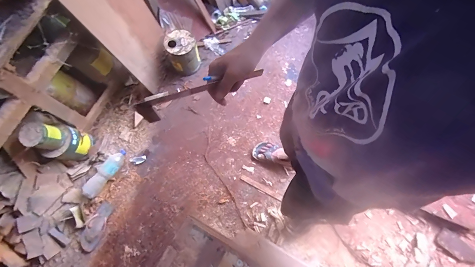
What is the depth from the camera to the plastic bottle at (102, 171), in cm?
127.3
